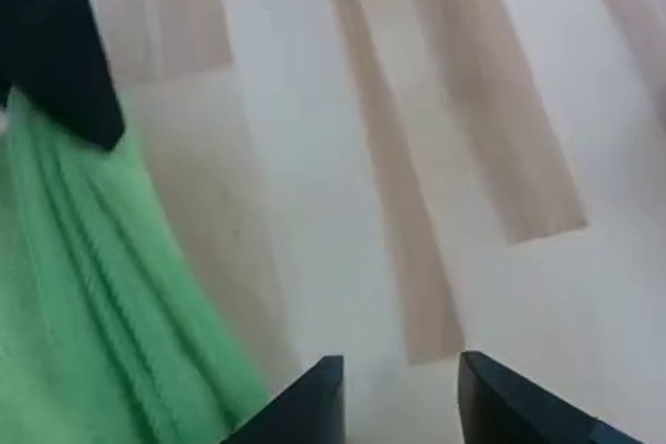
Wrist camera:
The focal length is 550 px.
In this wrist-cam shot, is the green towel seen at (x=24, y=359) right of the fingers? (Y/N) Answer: N
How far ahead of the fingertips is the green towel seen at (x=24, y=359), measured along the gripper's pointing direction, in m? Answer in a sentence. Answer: The fingertips would draw level with the green towel seen at (x=24, y=359) after a forward move of 0.023 m.
